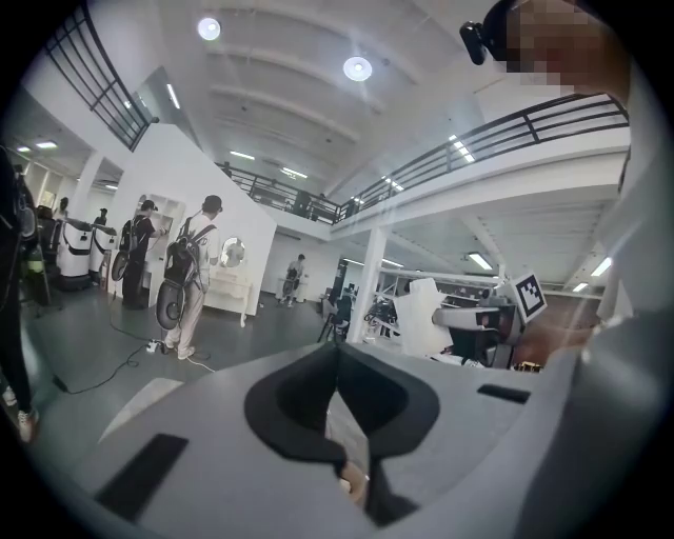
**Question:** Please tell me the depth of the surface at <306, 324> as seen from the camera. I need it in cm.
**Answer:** The depth is 354.3 centimeters.

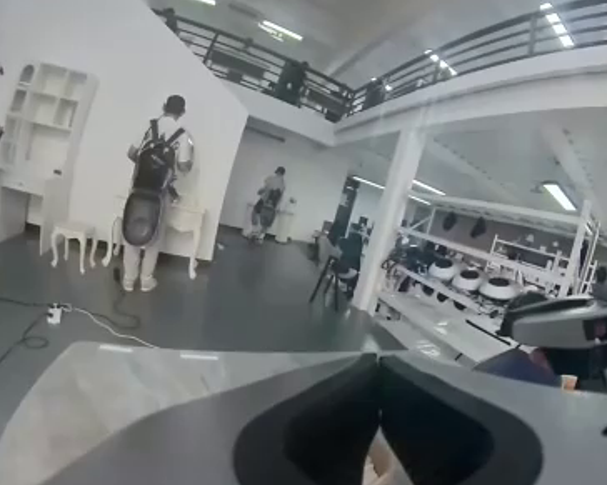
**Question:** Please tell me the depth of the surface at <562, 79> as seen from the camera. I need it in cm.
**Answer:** The depth is 97.5 centimeters.

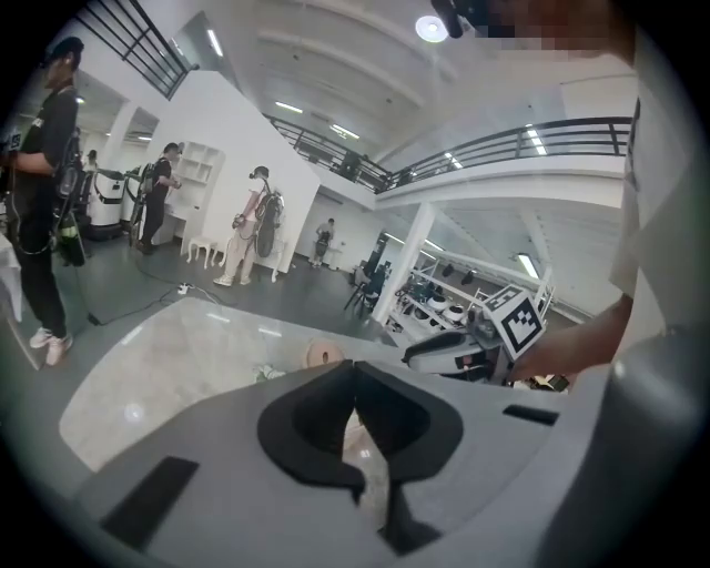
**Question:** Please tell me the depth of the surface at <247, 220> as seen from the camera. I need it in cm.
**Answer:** The depth is 191.7 centimeters.

